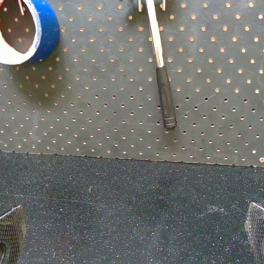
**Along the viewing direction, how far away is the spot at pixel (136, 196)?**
31.3 cm.

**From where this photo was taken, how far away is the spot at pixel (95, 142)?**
38.0 cm.

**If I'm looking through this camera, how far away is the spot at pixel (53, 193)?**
32.4 cm.

